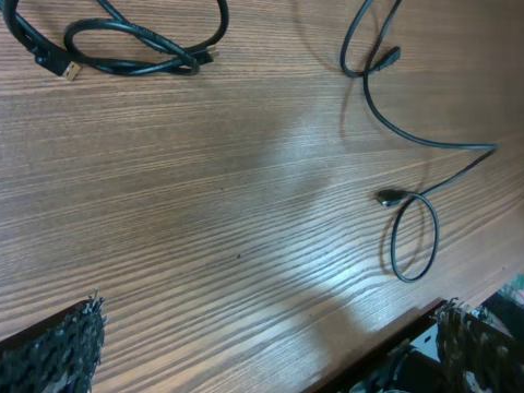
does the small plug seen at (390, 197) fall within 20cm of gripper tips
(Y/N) N
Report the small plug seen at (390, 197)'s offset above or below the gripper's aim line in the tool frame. down by 12.7cm
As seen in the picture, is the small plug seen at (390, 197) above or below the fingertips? above
